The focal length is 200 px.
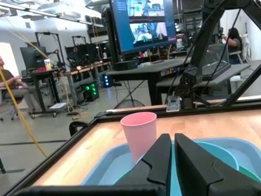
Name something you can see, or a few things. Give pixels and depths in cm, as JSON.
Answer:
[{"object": "tray", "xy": [242, 154], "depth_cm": 43.6}]

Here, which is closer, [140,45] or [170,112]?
[170,112]

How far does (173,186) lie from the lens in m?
0.379

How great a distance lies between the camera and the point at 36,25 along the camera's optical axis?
5.441 metres

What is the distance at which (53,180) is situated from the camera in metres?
0.498

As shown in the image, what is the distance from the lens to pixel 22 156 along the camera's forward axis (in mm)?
2859

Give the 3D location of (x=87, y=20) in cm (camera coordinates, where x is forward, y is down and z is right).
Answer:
(578.2, -212.5, -116.2)

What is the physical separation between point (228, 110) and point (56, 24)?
5.782 metres

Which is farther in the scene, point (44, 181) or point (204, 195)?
point (44, 181)

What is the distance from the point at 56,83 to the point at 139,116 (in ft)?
15.536

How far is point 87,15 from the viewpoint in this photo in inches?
219.13

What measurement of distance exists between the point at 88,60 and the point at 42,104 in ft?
4.950

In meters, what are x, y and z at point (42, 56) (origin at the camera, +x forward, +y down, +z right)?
(4.315, -0.839, -1.753)

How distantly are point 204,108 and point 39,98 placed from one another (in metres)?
4.299

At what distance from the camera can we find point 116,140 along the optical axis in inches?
25.87

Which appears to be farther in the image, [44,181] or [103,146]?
[103,146]

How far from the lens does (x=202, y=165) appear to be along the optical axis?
66 mm

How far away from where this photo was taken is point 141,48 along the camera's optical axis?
1.401 m
